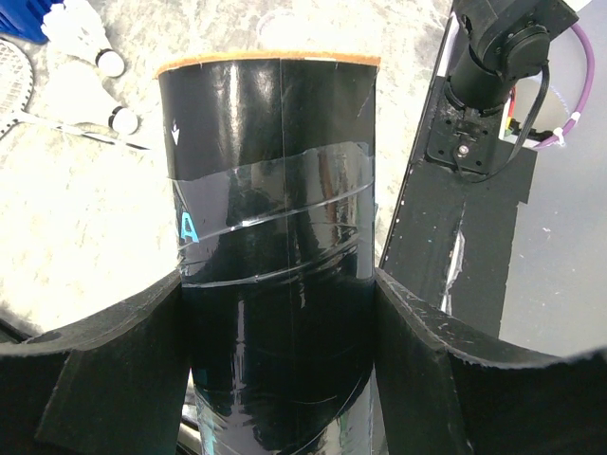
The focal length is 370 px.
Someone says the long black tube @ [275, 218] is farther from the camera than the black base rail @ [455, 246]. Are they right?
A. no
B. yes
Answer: A
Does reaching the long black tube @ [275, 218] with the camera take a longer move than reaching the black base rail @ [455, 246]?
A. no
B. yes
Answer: A
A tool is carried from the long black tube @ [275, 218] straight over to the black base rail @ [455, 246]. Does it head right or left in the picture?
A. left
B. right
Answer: B
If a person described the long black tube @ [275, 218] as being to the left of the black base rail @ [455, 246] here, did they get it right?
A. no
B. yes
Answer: B
